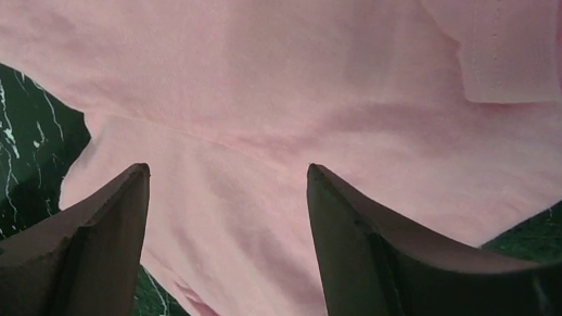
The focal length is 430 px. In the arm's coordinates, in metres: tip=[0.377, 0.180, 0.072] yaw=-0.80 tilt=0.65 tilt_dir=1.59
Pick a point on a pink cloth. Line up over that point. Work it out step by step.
Pink cloth: pixel (251, 17)
Where the gripper would land: (289, 111)
Gap right in the picture ~ -0.020 m
Gap up in the picture ~ 0.041 m
Picture right, in the arm's axes = (cos(yaw), sin(yaw)) = (cos(-0.80), sin(-0.80)) = (0.697, -0.717)
Picture up, in the arm's axes = (-sin(yaw), cos(yaw)) = (0.717, 0.697)
Move = gap right * picture right + gap up * picture up = -0.020 * (0.697, -0.717) + 0.041 * (0.717, 0.697) = (0.015, 0.043) m
New position = tip + move = (0.377, 0.180) + (0.015, 0.043) = (0.392, 0.223) m
Distance to move = sqrt(0.015**2 + 0.043**2) = 0.046 m
Lined up already (within 0.02 m)? 0.046 >= 0.02, so no
